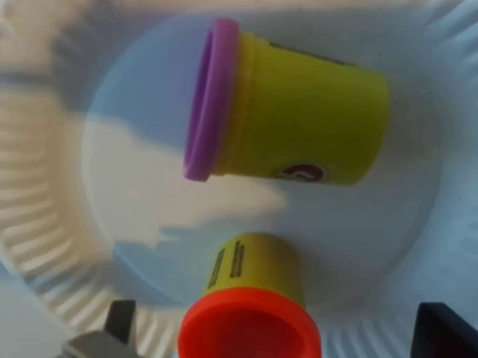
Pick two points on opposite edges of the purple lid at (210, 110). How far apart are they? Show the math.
Real size ≈ 4.5 cm
Opposite edges: (197, 180), (227, 19)
Size in pixels = √((227 - 197)² + (180 - 19)²) = 164 px
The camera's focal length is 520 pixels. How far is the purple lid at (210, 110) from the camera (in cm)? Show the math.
Distance = focal length · real size / size in pixels = 520 · 4.5 / 164 = 14.3 cm
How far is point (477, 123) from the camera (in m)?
0.172
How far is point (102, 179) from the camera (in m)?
0.215
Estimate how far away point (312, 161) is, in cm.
15.3
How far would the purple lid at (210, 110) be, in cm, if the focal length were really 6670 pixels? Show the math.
Distance = focal length · real size / size in pixels = 6670 · 4.5 / 164 = 183.0 cm
